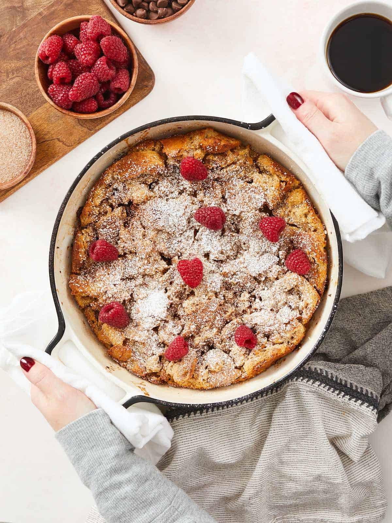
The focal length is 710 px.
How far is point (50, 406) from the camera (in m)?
0.669
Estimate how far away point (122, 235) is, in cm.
70.7
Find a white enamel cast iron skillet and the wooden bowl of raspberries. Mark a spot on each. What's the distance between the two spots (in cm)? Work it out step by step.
White enamel cast iron skillet: at (80, 326), depth ≈ 70.8 cm
Wooden bowl of raspberries: at (86, 67), depth ≈ 71.0 cm
Gap across the image ≈ 25.8 cm
Depth gap = 71.0 − 70.8 = 0.2 cm
Straight-line distance = √(gap across the image² + depth gap²) = √(25.8² + 0.2²) = 25.8 cm
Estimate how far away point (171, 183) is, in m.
0.710
